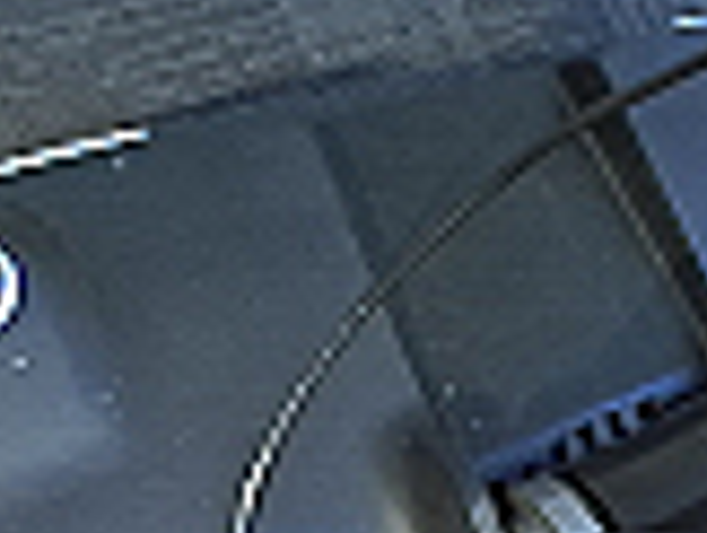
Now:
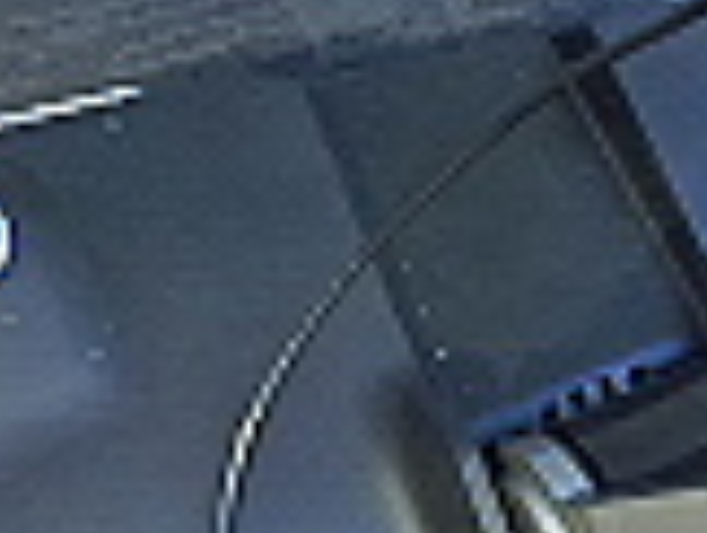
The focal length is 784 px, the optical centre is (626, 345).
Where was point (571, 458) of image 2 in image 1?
[580, 502]
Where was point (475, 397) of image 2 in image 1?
[484, 433]
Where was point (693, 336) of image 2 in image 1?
[702, 369]
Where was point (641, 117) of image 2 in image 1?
[650, 154]
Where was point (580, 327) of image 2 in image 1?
[589, 362]
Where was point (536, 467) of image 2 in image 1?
[545, 510]
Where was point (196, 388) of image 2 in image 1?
[204, 433]
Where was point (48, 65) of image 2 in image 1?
[51, 95]
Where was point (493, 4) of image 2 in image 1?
[496, 28]
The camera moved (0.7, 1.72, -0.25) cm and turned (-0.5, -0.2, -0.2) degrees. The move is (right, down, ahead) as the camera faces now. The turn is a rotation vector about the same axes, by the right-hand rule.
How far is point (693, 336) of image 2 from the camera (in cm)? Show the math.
Same point in image 1: (702, 369)
Lens distortion: small
With the camera's turn undone = (702, 369) rotated by (0.5, 0.2, 0.2) degrees = (705, 362)
Shift in y = 362 - 336 = 26 px
Pixels from centre = 362 - 345 = 17 px
Depth = (focal length * move down - pixels from centre * move ahead) / shift = (784 * 1.72 - 17 * (-0.25)) / 26 = (1348.48 - (-4.25)) / 26 = 1352.73 / 26 = 52.0 cm
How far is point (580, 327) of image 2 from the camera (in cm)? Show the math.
Same point in image 1: (589, 362)
Lens distortion: small
With the camera's turn undone = (589, 362) rotated by (0.5, 0.2, 0.2) degrees = (592, 355)
Shift in y = 355 - 327 = 28 px
Pixels from centre = 355 - 345 = 10 px
Depth = (focal length * move down - pixels from centre * move ahead) / shift = (784 * 1.72 - 10 * (-0.25)) / 28 = (1348.48 - (-2.5)) / 28 = 1350.98 / 28 = 48.2 cm
